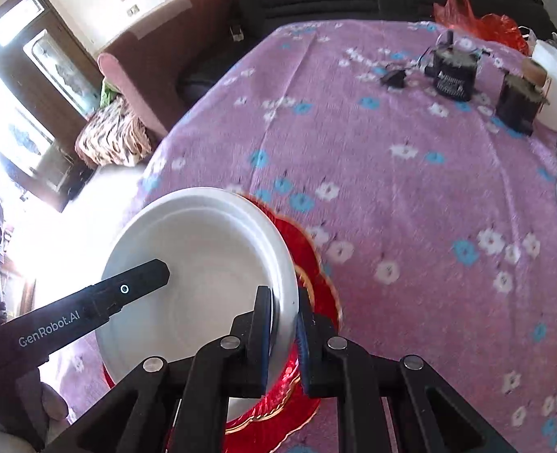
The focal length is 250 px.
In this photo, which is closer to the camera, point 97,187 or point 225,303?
point 225,303

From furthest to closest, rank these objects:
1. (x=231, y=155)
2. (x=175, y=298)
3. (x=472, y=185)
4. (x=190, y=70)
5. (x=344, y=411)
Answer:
1. (x=190, y=70)
2. (x=231, y=155)
3. (x=472, y=185)
4. (x=175, y=298)
5. (x=344, y=411)

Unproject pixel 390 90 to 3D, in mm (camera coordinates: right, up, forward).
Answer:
(141, 172, 258)

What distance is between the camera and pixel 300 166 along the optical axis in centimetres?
23.9

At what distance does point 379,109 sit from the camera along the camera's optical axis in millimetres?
247

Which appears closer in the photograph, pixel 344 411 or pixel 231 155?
pixel 344 411

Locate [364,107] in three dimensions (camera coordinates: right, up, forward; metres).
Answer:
(0.100, 0.138, 0.255)

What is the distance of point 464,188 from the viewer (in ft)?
0.58

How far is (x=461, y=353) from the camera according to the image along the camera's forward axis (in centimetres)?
12.5

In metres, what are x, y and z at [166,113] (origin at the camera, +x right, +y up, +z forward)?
(-0.591, 0.594, 1.125)

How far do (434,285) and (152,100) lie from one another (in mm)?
1321

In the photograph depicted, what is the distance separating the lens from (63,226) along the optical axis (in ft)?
6.15

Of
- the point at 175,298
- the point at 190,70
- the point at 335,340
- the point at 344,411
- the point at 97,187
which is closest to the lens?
the point at 344,411

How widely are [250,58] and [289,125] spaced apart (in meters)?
0.24

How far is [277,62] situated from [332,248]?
343 mm

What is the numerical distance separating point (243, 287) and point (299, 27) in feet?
1.82

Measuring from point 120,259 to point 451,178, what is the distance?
0.27 meters

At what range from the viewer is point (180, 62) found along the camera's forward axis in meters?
1.04

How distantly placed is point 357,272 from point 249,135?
199 millimetres

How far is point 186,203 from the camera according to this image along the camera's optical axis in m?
0.14

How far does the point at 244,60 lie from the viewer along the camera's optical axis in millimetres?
395

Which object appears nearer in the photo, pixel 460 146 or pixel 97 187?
pixel 460 146

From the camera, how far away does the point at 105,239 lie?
1492 mm
